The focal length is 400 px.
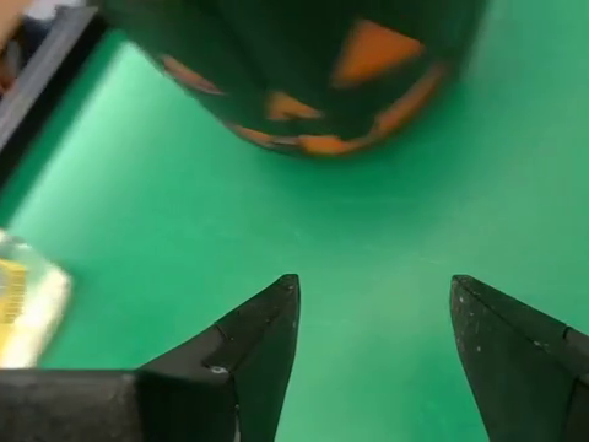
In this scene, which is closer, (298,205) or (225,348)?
(225,348)

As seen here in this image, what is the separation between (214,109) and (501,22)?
0.556 ft

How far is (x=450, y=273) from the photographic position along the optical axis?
18.1cm

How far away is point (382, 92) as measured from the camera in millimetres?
144

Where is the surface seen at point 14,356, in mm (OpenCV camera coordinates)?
(-143, 69, 212)

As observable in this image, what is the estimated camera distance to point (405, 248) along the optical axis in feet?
0.625

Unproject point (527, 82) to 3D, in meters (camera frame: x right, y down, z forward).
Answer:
(0.122, -0.072, 0.199)

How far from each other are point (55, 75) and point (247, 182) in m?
0.173

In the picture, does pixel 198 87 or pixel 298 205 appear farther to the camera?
pixel 298 205

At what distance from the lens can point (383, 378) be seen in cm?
17.5

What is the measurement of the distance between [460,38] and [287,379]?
13.6 centimetres

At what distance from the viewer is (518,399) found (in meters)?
0.068

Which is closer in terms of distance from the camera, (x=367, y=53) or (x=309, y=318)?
(x=367, y=53)

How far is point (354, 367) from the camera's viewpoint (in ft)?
0.592

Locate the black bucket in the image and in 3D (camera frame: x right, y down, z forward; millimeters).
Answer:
(309, 74), at (5, -46, 126)

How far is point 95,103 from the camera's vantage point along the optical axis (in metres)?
0.286

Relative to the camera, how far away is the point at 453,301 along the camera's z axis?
97 millimetres
